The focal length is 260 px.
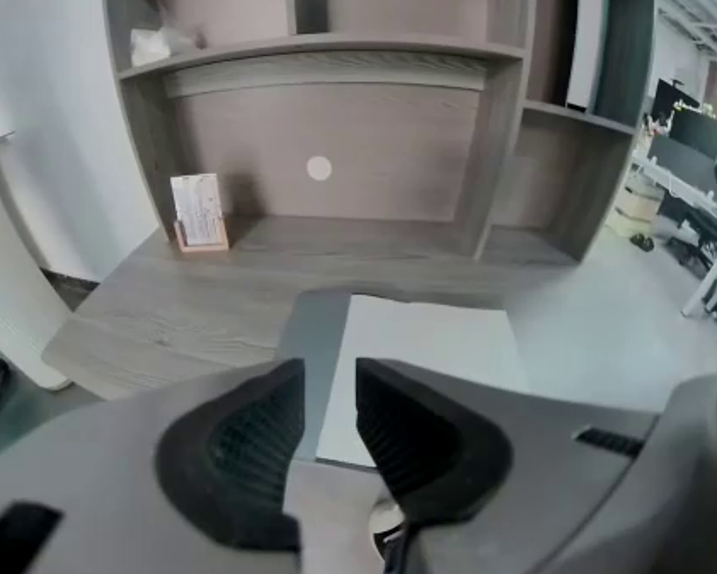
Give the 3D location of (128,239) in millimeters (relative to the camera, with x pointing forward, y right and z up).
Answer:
(604, -709, 119)

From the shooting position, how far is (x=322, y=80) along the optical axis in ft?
1.127

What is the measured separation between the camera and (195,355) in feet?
0.958

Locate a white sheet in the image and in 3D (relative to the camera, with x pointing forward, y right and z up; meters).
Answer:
(428, 348), at (0.325, 0.088, -0.078)

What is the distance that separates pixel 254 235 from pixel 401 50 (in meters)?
0.428

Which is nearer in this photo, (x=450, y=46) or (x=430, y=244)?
(x=450, y=46)

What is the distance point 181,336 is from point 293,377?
306 mm

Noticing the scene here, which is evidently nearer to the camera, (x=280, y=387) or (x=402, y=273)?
(x=280, y=387)

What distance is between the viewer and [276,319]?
1.139 ft

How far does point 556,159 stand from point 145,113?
0.823 m

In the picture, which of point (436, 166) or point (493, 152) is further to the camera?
point (436, 166)

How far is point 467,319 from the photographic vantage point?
0.358 m

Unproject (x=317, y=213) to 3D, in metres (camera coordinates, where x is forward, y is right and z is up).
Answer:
(0.545, -0.090, 0.162)

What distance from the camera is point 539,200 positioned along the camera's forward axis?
507 mm

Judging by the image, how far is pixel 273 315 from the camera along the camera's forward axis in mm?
350

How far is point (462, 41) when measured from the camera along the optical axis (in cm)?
21.7

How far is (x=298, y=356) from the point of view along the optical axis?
31.0cm

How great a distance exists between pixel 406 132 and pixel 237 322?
43.3 cm
